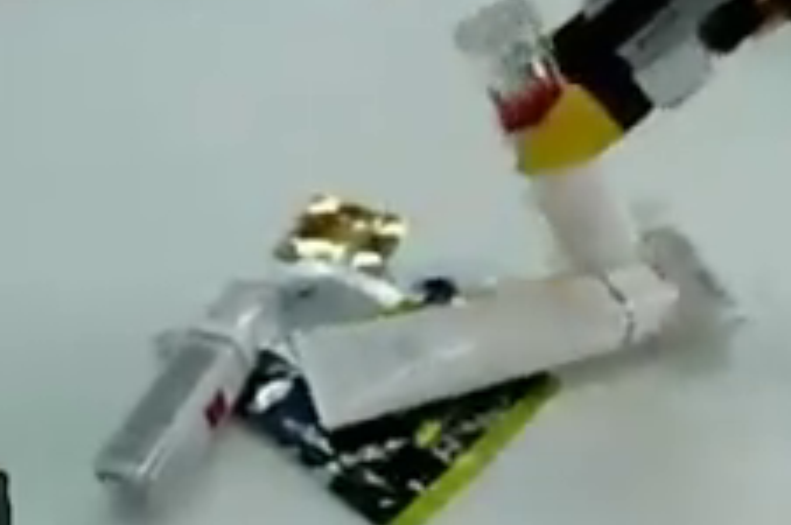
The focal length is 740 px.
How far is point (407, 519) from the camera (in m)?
0.261
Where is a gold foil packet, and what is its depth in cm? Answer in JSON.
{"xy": [348, 236], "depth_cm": 43.7}
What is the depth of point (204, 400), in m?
0.280
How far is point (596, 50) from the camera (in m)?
0.352
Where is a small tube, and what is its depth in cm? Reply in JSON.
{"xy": [411, 358], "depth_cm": 31.2}
